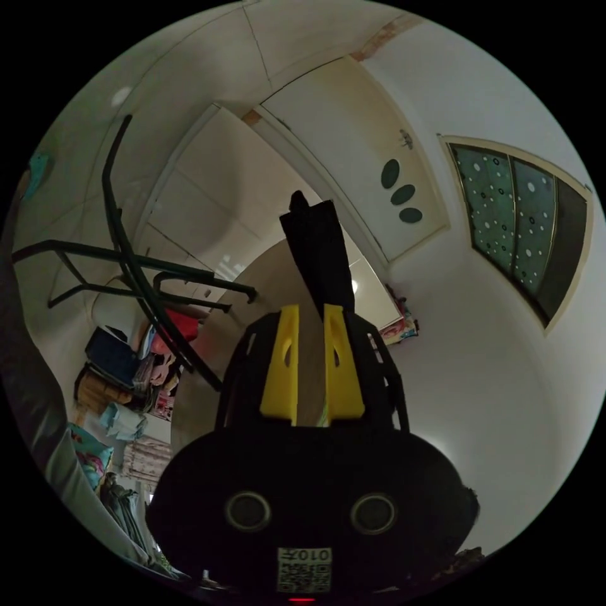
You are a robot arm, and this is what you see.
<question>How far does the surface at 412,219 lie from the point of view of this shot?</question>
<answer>I'd say 72.8 in.</answer>
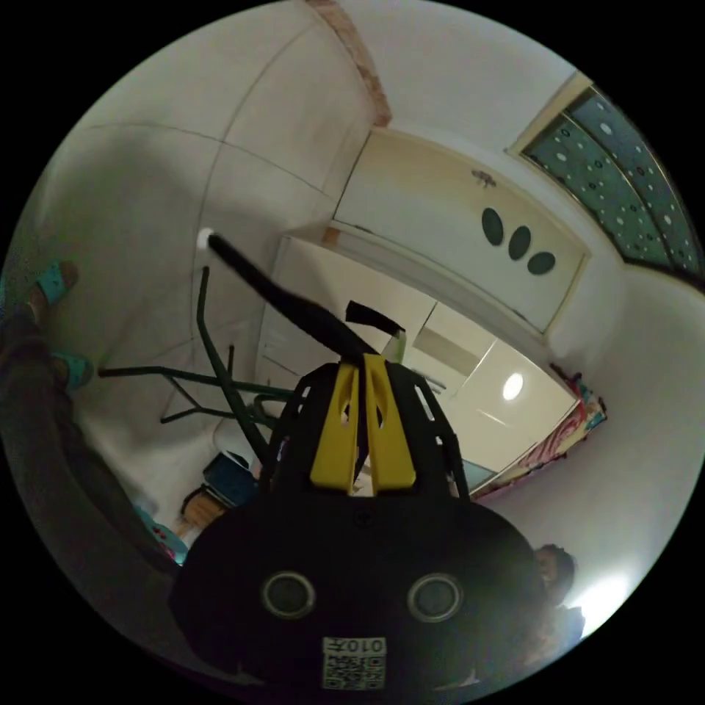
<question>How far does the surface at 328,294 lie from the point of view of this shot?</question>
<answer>I'd say 56.6 in.</answer>
